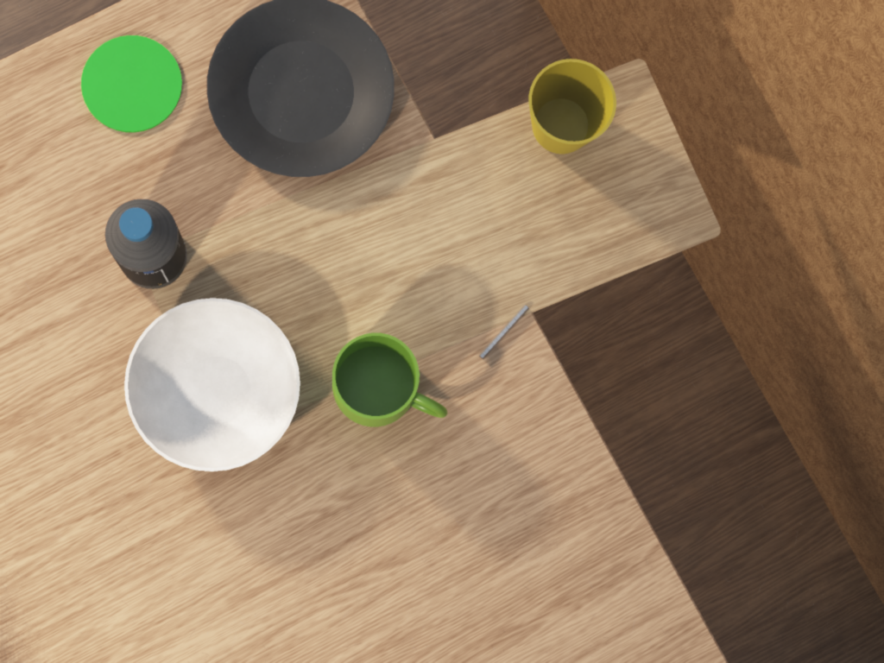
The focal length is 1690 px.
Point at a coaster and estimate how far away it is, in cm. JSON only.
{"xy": [131, 84], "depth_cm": 174.2}
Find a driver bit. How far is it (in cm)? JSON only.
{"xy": [503, 331], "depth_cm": 172.4}
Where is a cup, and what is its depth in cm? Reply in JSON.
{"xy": [571, 105], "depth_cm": 176.7}
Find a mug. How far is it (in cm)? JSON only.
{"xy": [379, 381], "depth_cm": 171.0}
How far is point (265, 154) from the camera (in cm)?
172.7
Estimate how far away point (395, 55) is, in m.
2.465
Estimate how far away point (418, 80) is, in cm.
246.1
